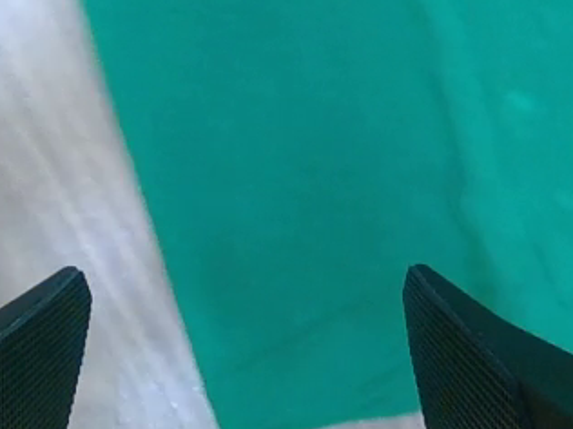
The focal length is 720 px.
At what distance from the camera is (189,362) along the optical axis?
0.708 ft

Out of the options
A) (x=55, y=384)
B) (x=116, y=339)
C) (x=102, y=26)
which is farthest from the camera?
(x=116, y=339)

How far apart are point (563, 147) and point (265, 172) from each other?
83 millimetres

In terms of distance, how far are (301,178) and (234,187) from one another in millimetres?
19

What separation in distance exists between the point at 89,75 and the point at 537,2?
0.12 metres

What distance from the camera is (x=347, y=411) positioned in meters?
0.22

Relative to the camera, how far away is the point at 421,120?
19.9cm

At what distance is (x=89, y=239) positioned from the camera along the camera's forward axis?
206 millimetres

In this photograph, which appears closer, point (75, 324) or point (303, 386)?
point (75, 324)

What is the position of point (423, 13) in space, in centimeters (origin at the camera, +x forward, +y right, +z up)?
(19.2, 3.7, 5.4)

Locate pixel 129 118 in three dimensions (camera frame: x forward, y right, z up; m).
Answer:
(0.198, -0.044, 0.027)

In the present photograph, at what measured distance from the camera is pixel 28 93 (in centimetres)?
19.6

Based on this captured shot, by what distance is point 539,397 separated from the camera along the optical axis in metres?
0.08

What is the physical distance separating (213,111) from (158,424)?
9.8 centimetres

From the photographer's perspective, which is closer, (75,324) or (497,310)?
(75,324)

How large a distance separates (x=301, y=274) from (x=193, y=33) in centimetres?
7.5

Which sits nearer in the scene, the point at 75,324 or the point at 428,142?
the point at 75,324

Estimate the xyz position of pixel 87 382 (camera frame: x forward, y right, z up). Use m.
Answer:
(0.217, -0.060, -0.051)

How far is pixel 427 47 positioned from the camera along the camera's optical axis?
19.4cm

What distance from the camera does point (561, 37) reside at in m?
0.19

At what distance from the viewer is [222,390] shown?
0.22 meters

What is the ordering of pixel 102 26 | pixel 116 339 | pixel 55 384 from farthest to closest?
1. pixel 116 339
2. pixel 102 26
3. pixel 55 384

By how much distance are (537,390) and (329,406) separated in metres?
0.14
